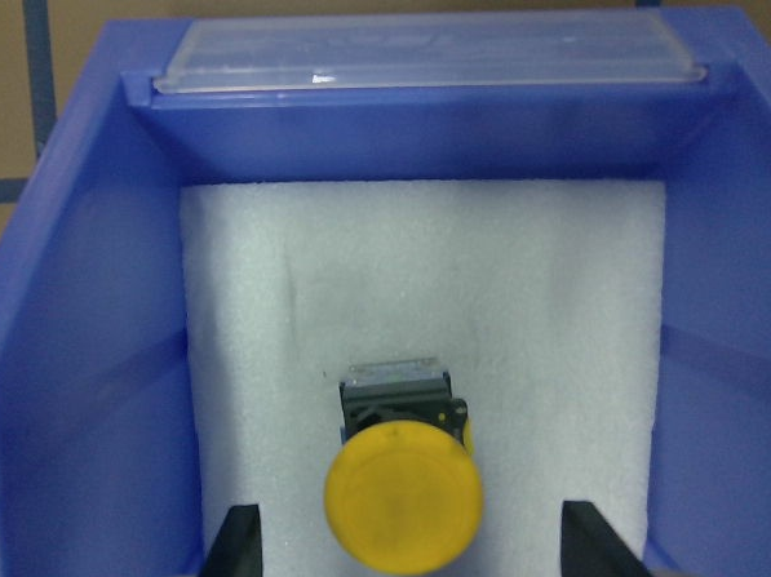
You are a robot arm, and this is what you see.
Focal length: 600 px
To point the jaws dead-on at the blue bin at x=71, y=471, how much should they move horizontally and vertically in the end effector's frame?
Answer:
That's 0.081 m left and 0.022 m up.
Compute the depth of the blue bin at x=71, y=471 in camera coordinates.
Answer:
Looks like 0.141 m.
